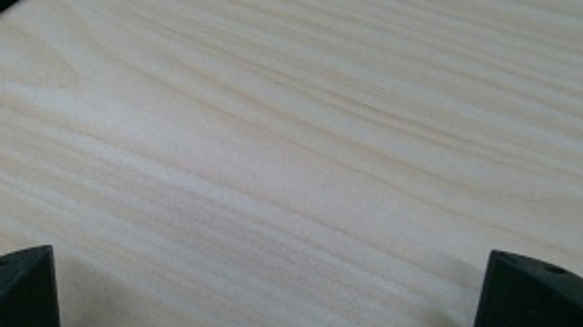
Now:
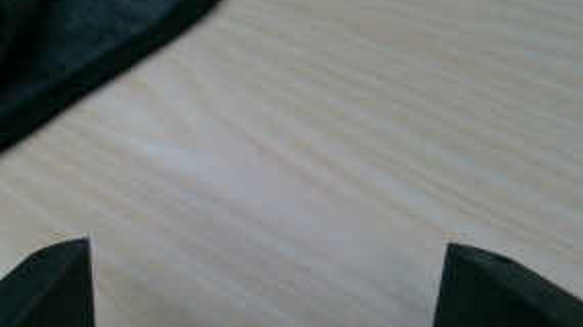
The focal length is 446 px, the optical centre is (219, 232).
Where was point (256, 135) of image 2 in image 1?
[148, 68]
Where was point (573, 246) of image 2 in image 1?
[489, 147]
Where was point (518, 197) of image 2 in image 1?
[430, 105]
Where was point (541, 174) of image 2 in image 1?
[451, 81]
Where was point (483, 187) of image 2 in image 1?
[394, 98]
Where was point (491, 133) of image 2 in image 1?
[398, 46]
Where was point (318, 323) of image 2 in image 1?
[226, 256]
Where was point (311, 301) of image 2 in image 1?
[218, 233]
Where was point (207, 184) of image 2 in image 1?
[94, 124]
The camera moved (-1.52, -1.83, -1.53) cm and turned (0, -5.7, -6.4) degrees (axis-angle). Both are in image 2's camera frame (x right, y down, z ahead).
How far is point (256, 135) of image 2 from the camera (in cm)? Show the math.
Same point in image 1: (148, 68)
Lens distortion: small
Corrected for the turn = (148, 68) rotated by (0, 5.7, 6.4) degrees = (211, 65)
Parallax in y = 65 − 135 = -70 px
Pixels from centre = 65 − 232 = -167 px
Depth = (focal length × move down − pixels from centre × move ahead) ÷ parallax = (446 × (-1.83) − (-167) × (-1.53)) ÷ (-70) = (-816.18 − 255.51) ÷ (-70) = -1071.69 ÷ (-70) = 15.3 cm
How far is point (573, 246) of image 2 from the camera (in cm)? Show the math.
Same point in image 1: (489, 147)
Lens distortion: small
Corrected for the turn = (489, 147) rotated by (0, 5.7, 6.4) degrees = (562, 176)
Parallax in y = 176 − 246 = -70 px
Pixels from centre = 176 − 232 = -56 px
Depth = (focal length × move down − pixels from centre × move ahead) ÷ parallax = (446 × (-1.83) − (-56) × (-1.53)) ÷ (-70) = (-816.18 − 85.68) ÷ (-70) = -901.86 ÷ (-70) = 12.9 cm
